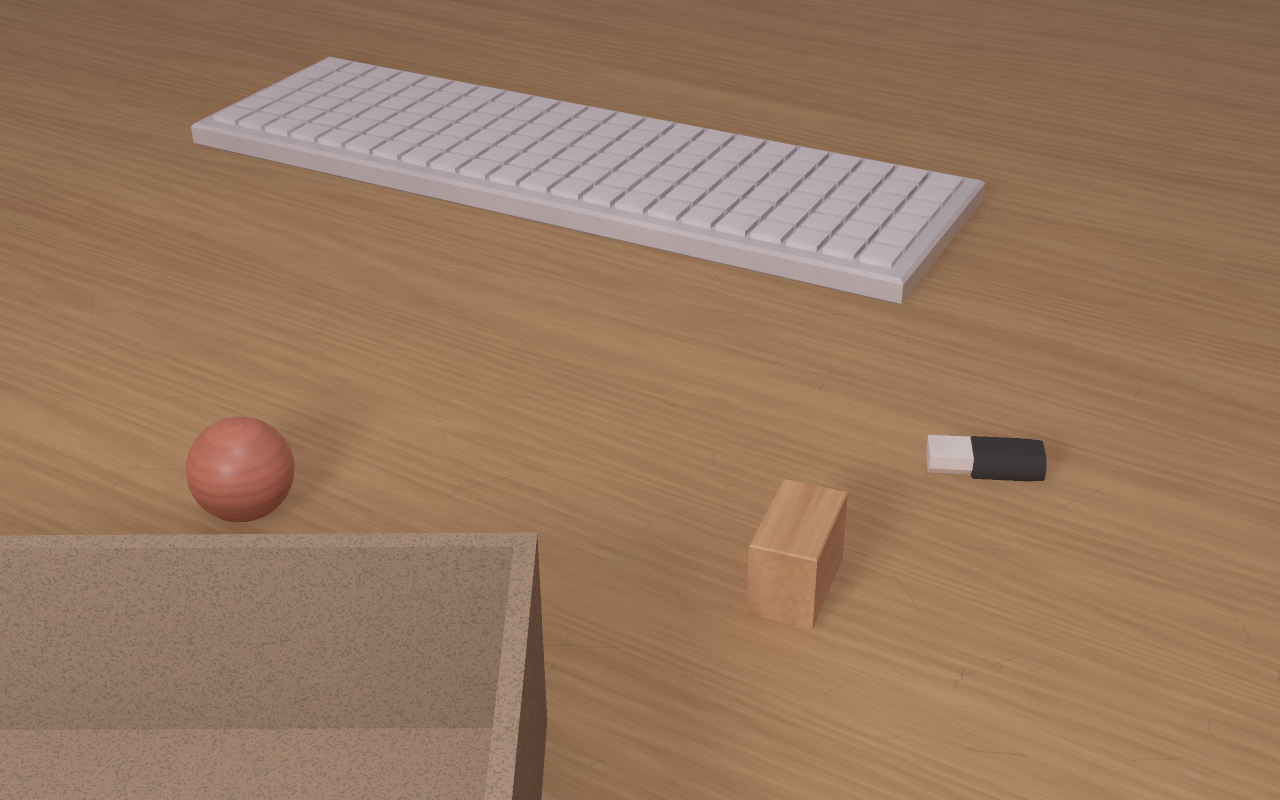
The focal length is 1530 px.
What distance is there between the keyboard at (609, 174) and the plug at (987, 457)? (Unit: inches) 12.0 in
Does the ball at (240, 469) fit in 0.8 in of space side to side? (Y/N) N
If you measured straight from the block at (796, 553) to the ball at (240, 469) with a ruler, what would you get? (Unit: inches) 8.1 in
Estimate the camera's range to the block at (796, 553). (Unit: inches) 20.2 in
